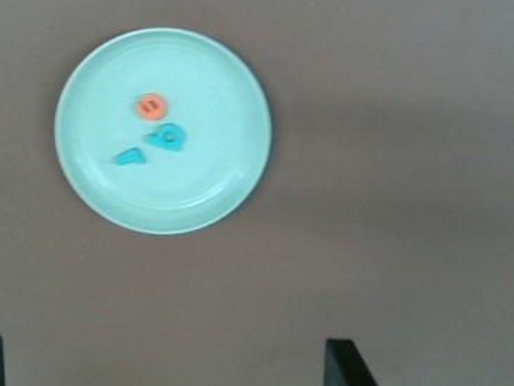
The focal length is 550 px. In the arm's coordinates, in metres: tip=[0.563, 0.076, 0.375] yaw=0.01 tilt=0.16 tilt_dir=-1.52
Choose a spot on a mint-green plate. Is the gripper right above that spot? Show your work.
Mint-green plate: pixel (184, 188)
Where the gripper would land: (187, 107)
Offset right in the picture ≈ -0.004 m
Offset up in the picture ≈ -0.083 m
Picture right, in the arm's axes = (cos(yaw), sin(yaw)) = (cos(0.01), sin(0.01)) = (1.000, 0.010)
Picture up, in the arm's axes = (-sin(yaw), cos(yaw)) = (-0.010, 1.000)
Move = offset right × picture right + offset up × picture up = -0.004 × (1.000, 0.010) + (-0.083) × (-0.010, 1.000) = (-0.003, -0.083) m
Goal = tip + move = (0.563, 0.076) + (-0.003, -0.083) = (0.560, -0.007) m
Length of the move = √((-0.003)² + (-0.083)²) = 0.083 m
Lined up (within 0.02 m)? 0.083 ≥ 0.02, so no
